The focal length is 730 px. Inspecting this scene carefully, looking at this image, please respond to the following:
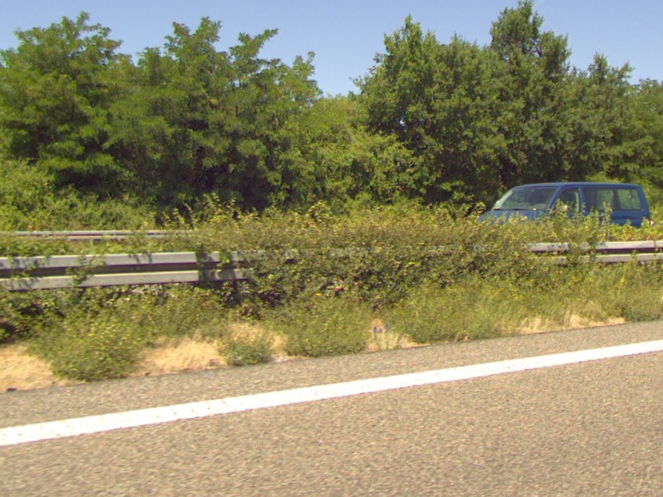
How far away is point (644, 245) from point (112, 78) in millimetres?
25764

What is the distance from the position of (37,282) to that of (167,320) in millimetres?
1280

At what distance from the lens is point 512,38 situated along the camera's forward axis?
45.1 m

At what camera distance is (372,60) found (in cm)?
4114

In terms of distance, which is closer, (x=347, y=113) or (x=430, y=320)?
(x=430, y=320)

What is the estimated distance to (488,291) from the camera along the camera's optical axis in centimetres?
846

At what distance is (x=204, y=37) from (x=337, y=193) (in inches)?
402

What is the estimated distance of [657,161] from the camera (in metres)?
49.3

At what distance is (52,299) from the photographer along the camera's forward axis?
269 inches

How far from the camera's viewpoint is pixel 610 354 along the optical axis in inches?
271

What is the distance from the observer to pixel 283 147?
33717 mm

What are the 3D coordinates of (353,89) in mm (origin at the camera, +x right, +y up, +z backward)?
(1230, 8874, -41933)

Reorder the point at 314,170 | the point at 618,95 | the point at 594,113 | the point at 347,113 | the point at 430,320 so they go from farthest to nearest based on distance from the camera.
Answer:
the point at 618,95 > the point at 594,113 > the point at 347,113 > the point at 314,170 > the point at 430,320

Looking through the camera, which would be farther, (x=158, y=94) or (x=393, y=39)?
(x=393, y=39)

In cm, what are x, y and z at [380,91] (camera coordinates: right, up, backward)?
(273, 842, -4052)

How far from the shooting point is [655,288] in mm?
10345

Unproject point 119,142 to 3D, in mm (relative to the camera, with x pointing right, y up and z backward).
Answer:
(-10210, 4892, -34373)

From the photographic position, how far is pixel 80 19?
104 ft

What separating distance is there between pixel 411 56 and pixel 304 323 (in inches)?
1440

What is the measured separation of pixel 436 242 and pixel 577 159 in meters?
37.3

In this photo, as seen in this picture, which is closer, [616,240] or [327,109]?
[616,240]

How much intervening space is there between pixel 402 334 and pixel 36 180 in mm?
25654

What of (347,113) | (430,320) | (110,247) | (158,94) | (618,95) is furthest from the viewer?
(618,95)
